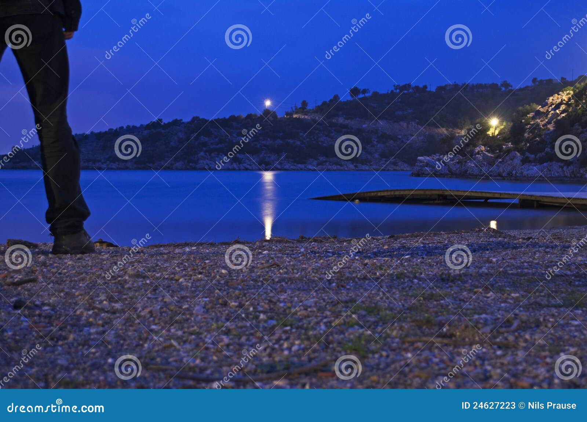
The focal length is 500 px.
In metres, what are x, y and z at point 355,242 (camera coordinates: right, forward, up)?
(0.93, 7.60, -0.48)

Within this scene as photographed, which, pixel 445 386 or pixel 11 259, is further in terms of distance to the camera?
pixel 11 259

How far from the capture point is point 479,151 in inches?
1873

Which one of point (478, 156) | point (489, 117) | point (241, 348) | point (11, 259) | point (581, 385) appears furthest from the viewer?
point (489, 117)

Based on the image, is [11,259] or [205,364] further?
[11,259]

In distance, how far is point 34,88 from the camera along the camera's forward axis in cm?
477

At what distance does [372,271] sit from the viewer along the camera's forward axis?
4793mm

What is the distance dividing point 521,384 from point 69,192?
14.7ft

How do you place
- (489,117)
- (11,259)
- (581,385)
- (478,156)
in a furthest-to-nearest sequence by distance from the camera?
(489,117) > (478,156) > (11,259) > (581,385)

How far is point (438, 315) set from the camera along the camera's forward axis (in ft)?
11.2

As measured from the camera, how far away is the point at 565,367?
251cm

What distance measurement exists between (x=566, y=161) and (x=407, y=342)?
41822 mm

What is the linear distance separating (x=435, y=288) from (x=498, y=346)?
1297mm

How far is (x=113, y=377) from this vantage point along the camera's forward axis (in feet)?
8.18

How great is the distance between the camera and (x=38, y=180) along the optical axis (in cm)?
5200

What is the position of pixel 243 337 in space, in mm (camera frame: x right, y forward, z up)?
(-302, 3051, -765)

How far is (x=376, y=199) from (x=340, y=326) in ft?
71.0

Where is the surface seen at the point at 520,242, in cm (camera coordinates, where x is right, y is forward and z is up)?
(322, 712, -45)

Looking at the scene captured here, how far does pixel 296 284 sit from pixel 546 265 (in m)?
2.63

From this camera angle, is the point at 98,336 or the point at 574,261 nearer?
the point at 98,336

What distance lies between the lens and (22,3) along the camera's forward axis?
14.9ft

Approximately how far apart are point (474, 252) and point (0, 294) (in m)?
5.01

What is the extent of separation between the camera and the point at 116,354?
9.17 feet
